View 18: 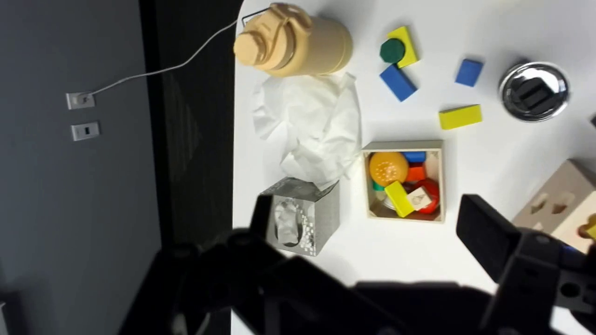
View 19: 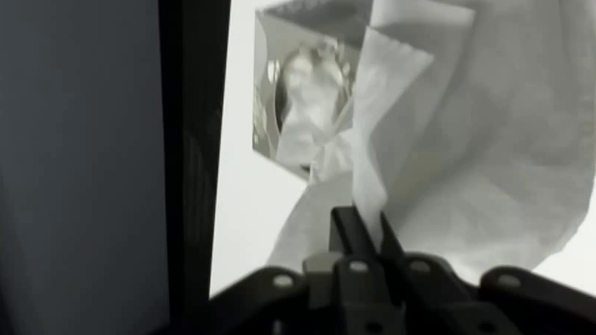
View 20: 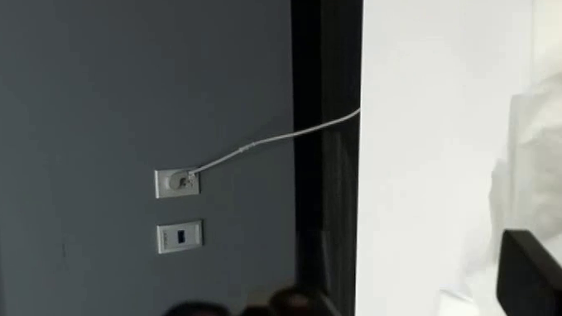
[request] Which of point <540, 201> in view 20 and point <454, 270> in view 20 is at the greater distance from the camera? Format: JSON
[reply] {"value": "point <454, 270> in view 20"}
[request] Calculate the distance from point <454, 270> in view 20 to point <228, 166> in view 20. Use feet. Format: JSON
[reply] {"value_ft": 4}
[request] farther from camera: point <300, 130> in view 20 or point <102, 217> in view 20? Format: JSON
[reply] {"value": "point <300, 130> in view 20"}
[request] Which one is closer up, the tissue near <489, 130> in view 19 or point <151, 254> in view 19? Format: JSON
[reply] {"value": "tissue near <489, 130> in view 19"}
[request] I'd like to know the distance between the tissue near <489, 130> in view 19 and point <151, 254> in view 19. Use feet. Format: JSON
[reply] {"value_ft": 7}
